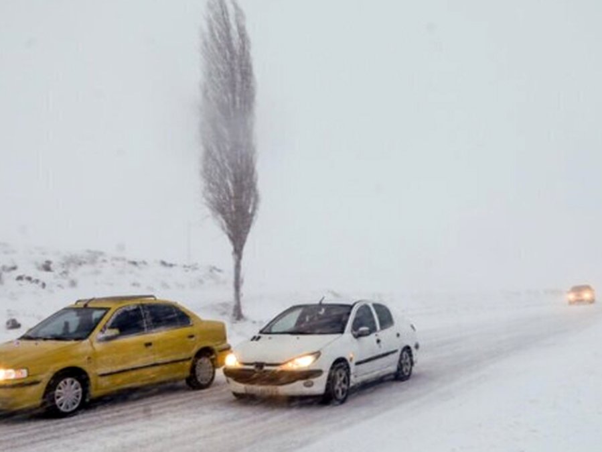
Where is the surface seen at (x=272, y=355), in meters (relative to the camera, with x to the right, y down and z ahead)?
(-0.39, 1.79, 9.56)

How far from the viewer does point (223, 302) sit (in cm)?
2732

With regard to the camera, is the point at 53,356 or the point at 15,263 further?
the point at 15,263

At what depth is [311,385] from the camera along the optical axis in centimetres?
933

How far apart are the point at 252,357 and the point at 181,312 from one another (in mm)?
2163

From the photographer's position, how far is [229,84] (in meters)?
23.8

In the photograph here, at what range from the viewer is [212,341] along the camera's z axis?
11665 millimetres

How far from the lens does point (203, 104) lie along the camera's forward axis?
2383 centimetres

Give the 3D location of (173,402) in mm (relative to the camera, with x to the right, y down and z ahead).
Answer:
(-1858, 2569, 10175)

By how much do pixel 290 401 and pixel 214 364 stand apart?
78.0 inches

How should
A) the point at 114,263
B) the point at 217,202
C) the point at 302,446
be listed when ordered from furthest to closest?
the point at 114,263 > the point at 217,202 > the point at 302,446

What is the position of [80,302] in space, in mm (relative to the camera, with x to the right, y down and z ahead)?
(-3385, 1181, 10835)

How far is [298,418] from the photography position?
352 inches

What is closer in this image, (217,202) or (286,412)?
(286,412)

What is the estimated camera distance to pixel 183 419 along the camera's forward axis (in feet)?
29.4

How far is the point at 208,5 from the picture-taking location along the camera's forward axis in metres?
24.3

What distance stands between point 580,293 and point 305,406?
33087 mm

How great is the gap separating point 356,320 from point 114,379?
3.64 metres

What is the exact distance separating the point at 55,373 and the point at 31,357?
0.38 metres

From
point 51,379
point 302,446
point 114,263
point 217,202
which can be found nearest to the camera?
point 302,446

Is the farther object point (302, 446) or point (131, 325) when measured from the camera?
point (131, 325)

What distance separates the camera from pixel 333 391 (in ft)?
31.4

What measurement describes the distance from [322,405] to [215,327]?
2.88 m
